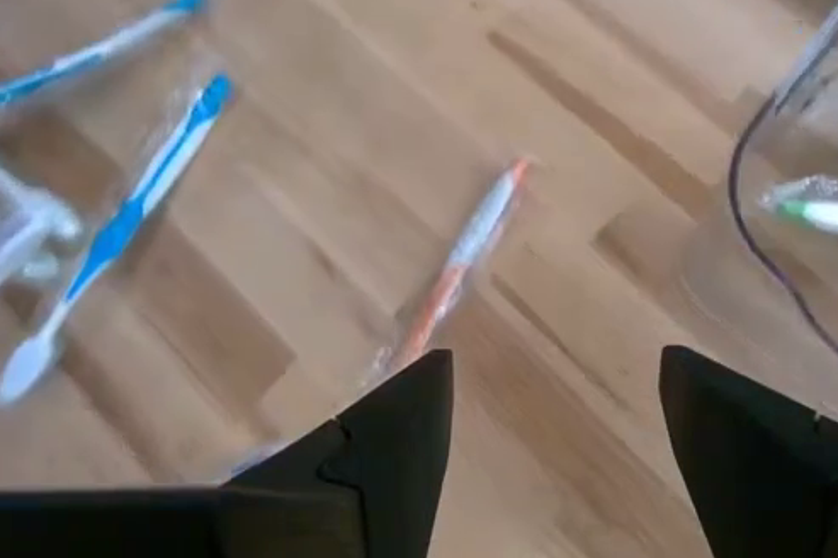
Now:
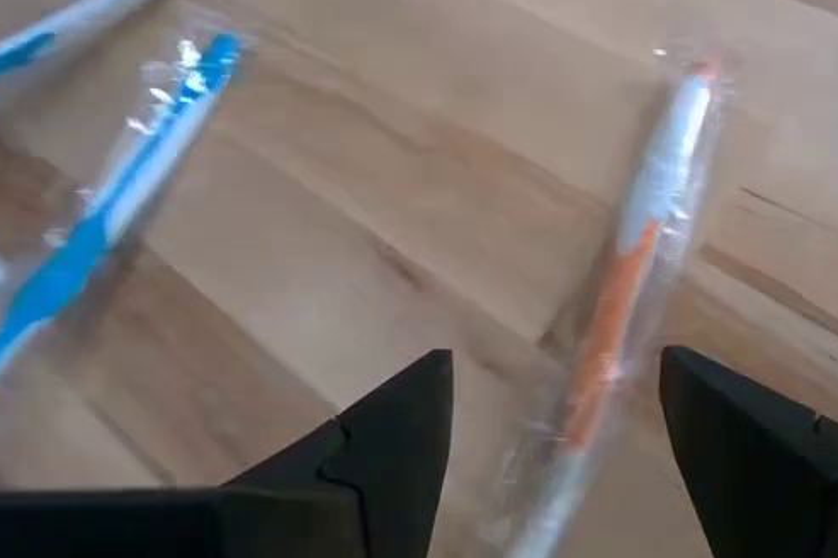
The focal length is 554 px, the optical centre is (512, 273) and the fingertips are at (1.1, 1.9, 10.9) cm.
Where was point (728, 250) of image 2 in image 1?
[505, 280]
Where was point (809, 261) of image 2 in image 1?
[546, 294]
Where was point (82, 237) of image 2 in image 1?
[129, 208]
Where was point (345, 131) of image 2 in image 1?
[297, 164]
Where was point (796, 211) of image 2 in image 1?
[549, 265]
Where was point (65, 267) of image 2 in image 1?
[120, 227]
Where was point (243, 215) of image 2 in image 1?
[232, 209]
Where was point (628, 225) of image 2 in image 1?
[454, 256]
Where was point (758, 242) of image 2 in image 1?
[522, 278]
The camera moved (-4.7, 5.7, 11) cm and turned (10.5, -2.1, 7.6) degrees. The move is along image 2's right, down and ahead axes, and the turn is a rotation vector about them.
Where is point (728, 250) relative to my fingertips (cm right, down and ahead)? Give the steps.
Same point in image 1: (505, 280)
Lens distortion: small
Without the rotation = (505, 280) rotated by (-10.5, 2.1, -7.6) degrees = (533, 382)
Shift in x = 533 - 728 = -195 px
Pixels from centre = 533 - 512 = 21 px
Depth = (focal length * move right - pixels from centre * move ahead) / shift = (554 * (-4.7) - 21 * 11) / (-195) = (-2603.8 - 231) / (-195) = -2834.8 / (-195) = 14.5 cm
Right of the camera = (x - centre x) * depth / focal length = (728 - 512) * 14.5 / 554 = 5.7 cm
Down from the camera = (y - centre y) * depth / focal length = (250 - 273) * 14.5 / 554 = -0.6 cm
Offset = (right, down, depth) - fingertips = (5.7, -0.6, 14.5) - (1.1, 1.9, 10.9) = (4.6, -2.5, 3.6) cm
Between the fingers? no
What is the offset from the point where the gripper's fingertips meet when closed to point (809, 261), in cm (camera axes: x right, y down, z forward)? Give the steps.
Same point in image 1: (546, 294)
Lens distortion: small
Without the rotation = (546, 294) rotated by (-10.5, 2.1, -7.6) degrees = (577, 391)
Shift in x = 577 - 809 = -232 px
Pixels from centre = 577 - 512 = 65 px
Depth = (focal length * move right - pixels from centre * move ahead) / shift = (554 * (-4.7) - 65 * 11) / (-232) = (-2603.8 - 715) / (-232) = -3318.8 / (-232) = 14.3 cm
Right of the camera = (x - centre x) * depth / focal length = (809 - 512) * 14.3 / 554 = 7.7 cm
Down from the camera = (y - centre y) * depth / focal length = (261 - 273) * 14.3 / 554 = -0.3 cm
Offset = (right, down, depth) - fingertips = (7.7, -0.3, 14.3) - (1.1, 1.9, 10.9) = (6.6, -2.2, 3.4) cm
Between the fingers? no
